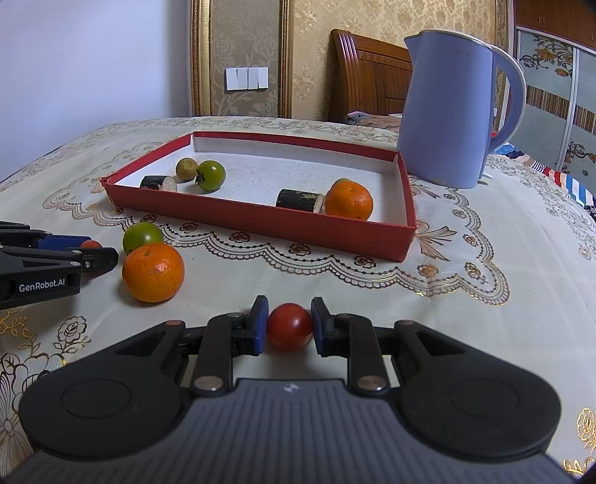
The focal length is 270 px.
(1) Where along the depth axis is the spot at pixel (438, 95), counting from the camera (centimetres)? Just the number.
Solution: 31.3
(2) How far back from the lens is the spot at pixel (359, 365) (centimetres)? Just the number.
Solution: 6.5
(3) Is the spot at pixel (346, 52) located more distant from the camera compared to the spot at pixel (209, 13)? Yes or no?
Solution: yes
